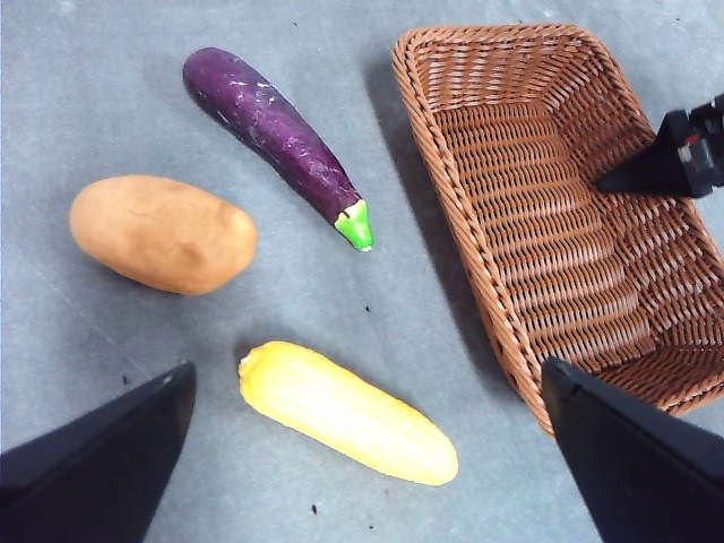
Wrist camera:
Which side of the green cap at column 353, row 223 would I tap, right or left as seen in the image, to move it closer to the eggplant at column 224, row 85? Right
If I widen the canvas only on the side where the eggplant at column 224, row 85 lies relative to the gripper, do I extend the right or left edge? Left
Trimming one side off the image so that the part of the wicker basket at column 602, row 282 is cut out, which side goes, the right or left? Right
The arm nudges the corn at column 292, row 385 directly toward the potato at column 160, row 231. In which image direction does the corn at column 292, row 385 move, right or left? Left
Suppose you tipped the photo onto its side so its top edge faced right. Which of the eggplant at column 224, row 85 or the potato at column 160, row 231 would sit nearer the left edge? The potato
